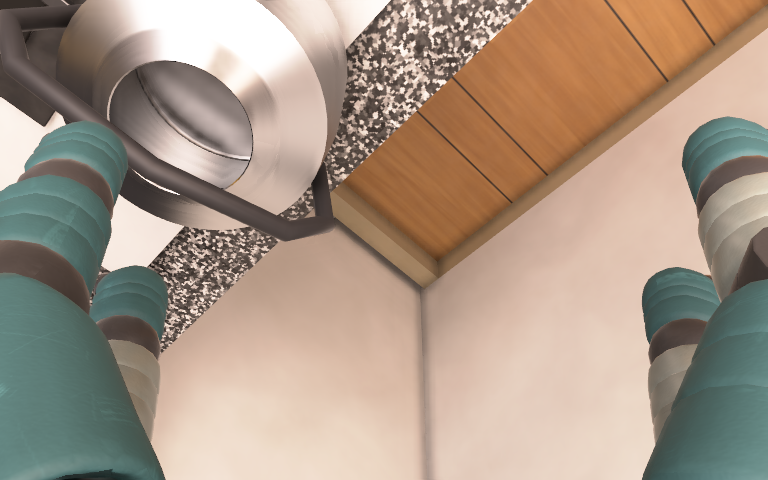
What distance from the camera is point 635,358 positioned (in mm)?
1027

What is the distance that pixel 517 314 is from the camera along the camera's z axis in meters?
1.356

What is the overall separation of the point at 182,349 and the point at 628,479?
2.524ft

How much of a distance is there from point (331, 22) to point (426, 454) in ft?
3.457

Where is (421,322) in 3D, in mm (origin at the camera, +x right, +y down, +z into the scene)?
(111, 245, 1665)

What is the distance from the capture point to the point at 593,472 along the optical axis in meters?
0.950

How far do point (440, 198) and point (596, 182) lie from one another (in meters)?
0.452

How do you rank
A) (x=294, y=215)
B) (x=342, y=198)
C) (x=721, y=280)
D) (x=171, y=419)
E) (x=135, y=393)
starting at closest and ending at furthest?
(x=721, y=280) < (x=135, y=393) < (x=294, y=215) < (x=171, y=419) < (x=342, y=198)

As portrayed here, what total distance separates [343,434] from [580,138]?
1026 millimetres

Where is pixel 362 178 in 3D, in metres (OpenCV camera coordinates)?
(-0.064, -0.182, 1.665)

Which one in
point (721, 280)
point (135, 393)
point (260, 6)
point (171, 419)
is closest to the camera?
point (721, 280)

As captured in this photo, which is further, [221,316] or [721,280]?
[221,316]

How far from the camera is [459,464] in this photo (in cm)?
119.5

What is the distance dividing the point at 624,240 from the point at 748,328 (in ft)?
4.179

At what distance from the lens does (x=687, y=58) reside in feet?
4.741

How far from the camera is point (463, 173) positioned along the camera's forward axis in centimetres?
164.6

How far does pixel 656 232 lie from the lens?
1.180 metres

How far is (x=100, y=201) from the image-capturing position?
96mm

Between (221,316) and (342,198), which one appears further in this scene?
(342,198)

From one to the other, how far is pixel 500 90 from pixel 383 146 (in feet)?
1.166

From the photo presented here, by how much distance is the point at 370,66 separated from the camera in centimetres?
58.2

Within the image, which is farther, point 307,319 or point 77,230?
point 307,319

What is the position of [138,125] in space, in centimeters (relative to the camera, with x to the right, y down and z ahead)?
(-24.4, -11.4, 55.8)
